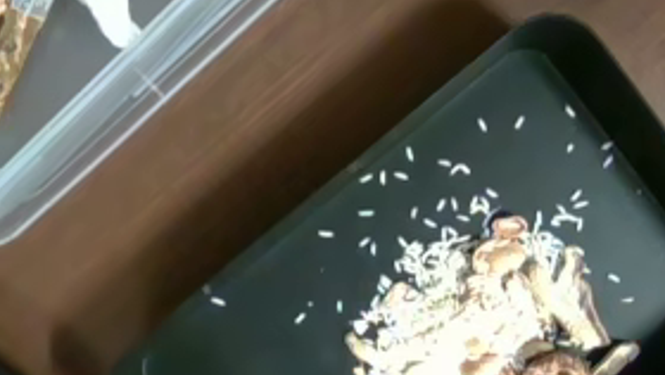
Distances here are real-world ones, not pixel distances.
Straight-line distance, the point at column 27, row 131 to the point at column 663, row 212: 0.307 m.
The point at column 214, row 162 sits 0.374 m from the camera.
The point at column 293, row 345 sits 0.377 m from the camera.
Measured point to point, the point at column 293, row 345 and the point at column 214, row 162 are 0.098 m apart.
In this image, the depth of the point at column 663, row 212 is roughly 0.375 m.
